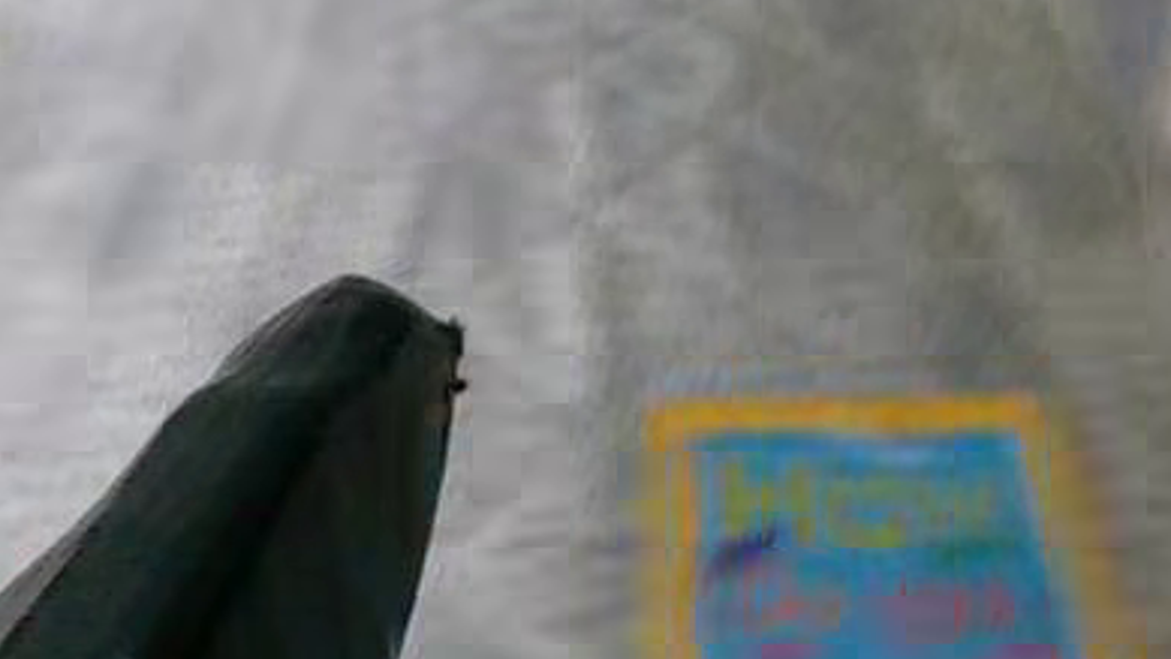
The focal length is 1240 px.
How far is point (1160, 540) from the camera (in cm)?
47.6
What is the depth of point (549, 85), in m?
0.680
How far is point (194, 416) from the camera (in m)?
0.074
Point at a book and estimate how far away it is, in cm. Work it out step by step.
Position in the image: (895, 627)
Edge pixels: (642, 641), (1111, 634)
Apparent size = √((1111 - 642)² + (641 - 634)²) = 469 px
Physical size ≈ 16.4 cm
Distance = focal length · physical size / apparent size = 1240 · 16.4 / 469 = 43.4 cm
